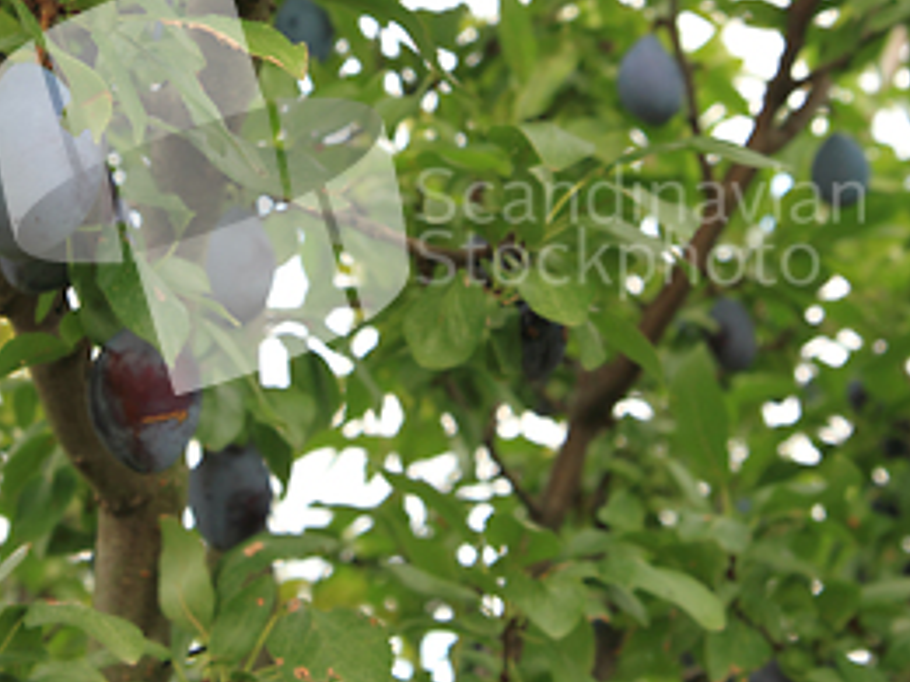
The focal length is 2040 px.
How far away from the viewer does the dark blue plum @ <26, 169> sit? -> Maybe 48.8 cm.
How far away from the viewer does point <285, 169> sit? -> Maybe 61.6 cm.
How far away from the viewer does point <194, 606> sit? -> Maybe 63.4 cm.
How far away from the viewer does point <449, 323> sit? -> Maybe 63.9 cm.
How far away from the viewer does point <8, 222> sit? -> Maybe 49.4 cm.
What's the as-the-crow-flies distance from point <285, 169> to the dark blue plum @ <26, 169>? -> Approximately 13.9 cm.
